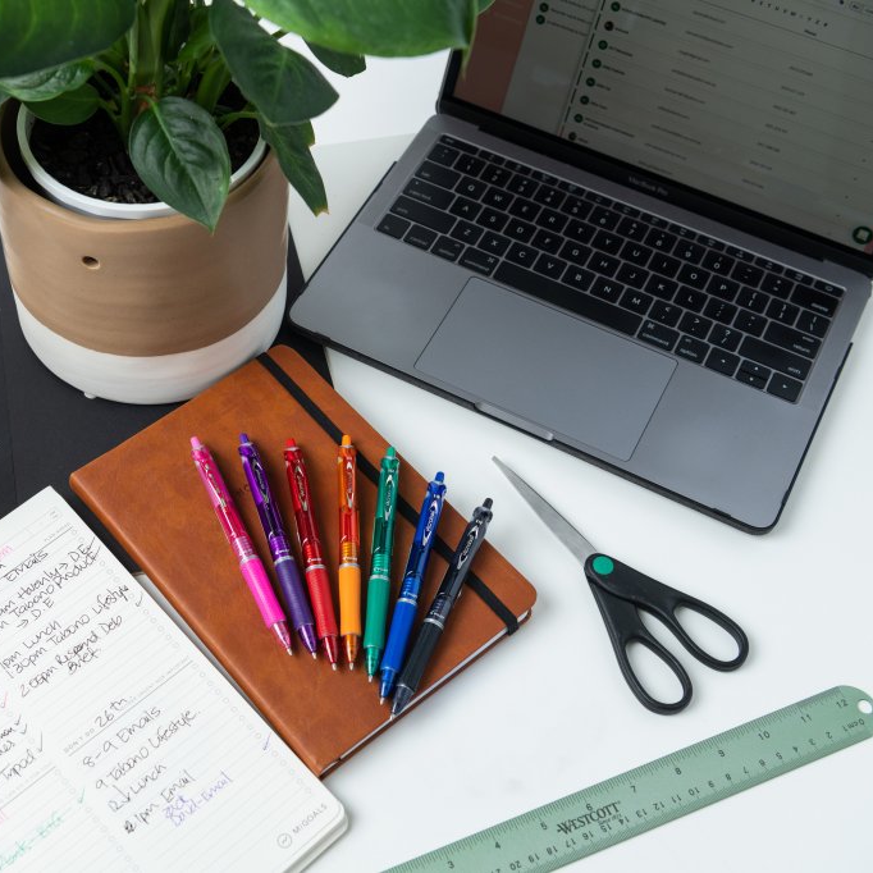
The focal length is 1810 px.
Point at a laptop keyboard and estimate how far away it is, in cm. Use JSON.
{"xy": [617, 265], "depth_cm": 112.7}
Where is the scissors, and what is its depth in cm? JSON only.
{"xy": [632, 599], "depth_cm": 99.8}
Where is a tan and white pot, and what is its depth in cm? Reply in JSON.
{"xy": [141, 282], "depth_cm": 96.0}
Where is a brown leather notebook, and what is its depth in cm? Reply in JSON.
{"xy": [211, 575], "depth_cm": 98.2}
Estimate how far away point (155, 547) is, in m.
0.990
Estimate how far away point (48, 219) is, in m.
0.943
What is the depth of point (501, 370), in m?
1.079
